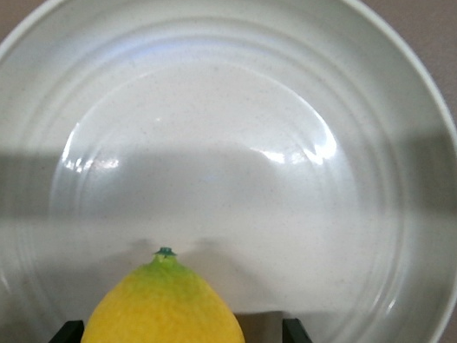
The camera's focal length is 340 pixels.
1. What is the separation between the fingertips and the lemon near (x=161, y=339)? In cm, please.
The lemon near (x=161, y=339) sits 6.8 centimeters from the gripper's fingertips.
